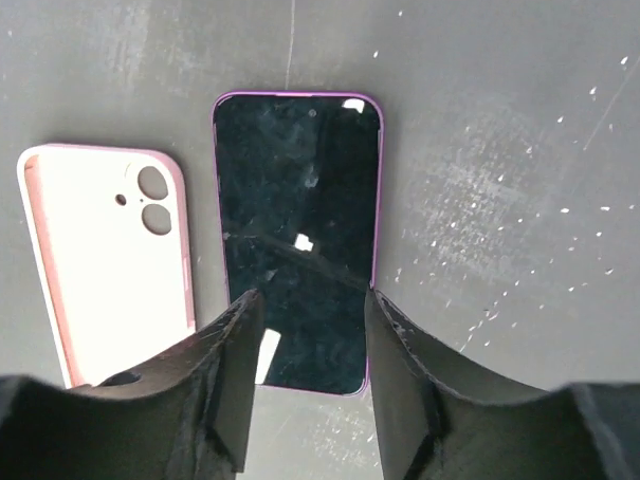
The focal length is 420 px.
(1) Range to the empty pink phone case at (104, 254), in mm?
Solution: 209 millimetres.
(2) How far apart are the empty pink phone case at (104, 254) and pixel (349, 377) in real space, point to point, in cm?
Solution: 13.9 centimetres.
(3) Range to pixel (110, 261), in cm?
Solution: 21.1 centimetres.
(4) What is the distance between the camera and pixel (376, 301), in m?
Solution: 0.128 metres.
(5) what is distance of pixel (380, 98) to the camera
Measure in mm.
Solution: 166 millimetres.
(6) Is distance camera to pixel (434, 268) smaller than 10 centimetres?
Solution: No.
